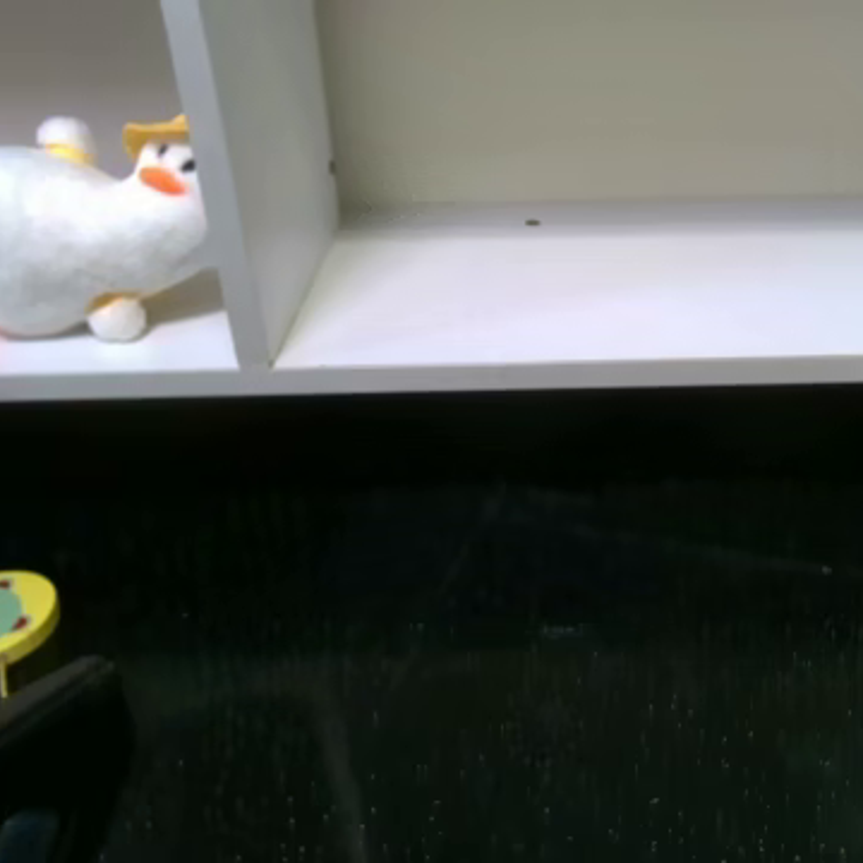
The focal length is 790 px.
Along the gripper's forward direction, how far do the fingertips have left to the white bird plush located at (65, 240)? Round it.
Around 23 centimetres forward.

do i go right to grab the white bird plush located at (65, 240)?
Nope.

